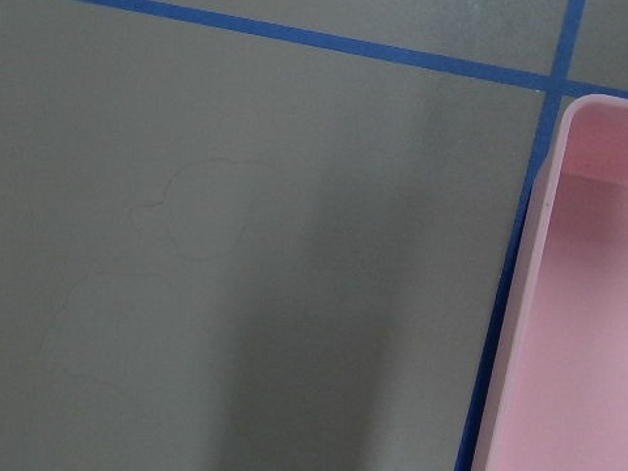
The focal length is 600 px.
Would you say the spot at pixel [175, 117] sits under 7 inches away from the camera? Yes or no?
no

Is the spot at pixel [516, 136] at less than 8.3 inches from the camera? Yes or no?
no

Can you tell how far the spot at pixel [7, 429] is from the camera? Answer in inches. Number only.
16.1

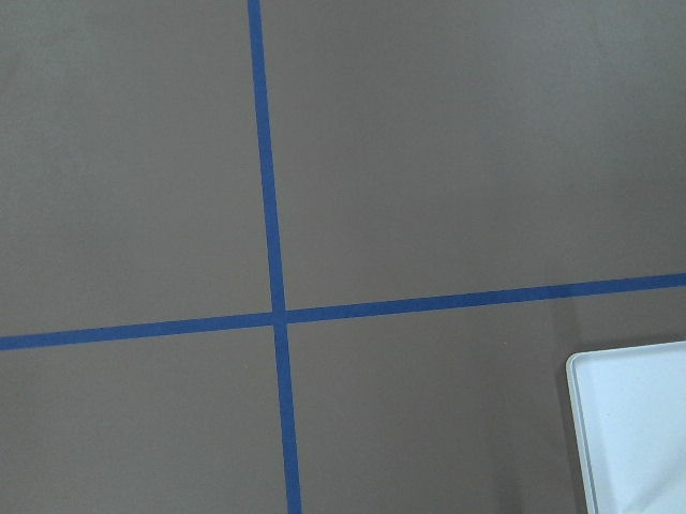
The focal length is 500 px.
Would you say the spot at pixel [598, 214] sits under 20 inches away from the camera? Yes or no?
yes

Is the spot at pixel [506, 167] at less than 11 inches from the camera? Yes or no?
no

Can you tell how far the spot at pixel [518, 443] is from the camera? Answer in inches. Number only.
14.4

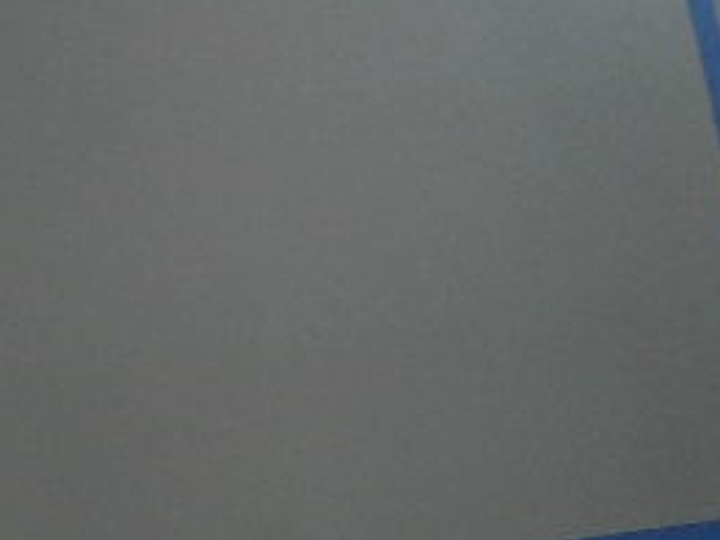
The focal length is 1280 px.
Would you say the spot at pixel [508, 439] sits under 30 inches away from the camera? Yes or no?
yes

Is the spot at pixel [558, 530] at less than 20 inches from the camera? Yes or no?
yes

Can you tell how far the spot at pixel [75, 12] is from the camera? Answer in inches. Number only.
17.3

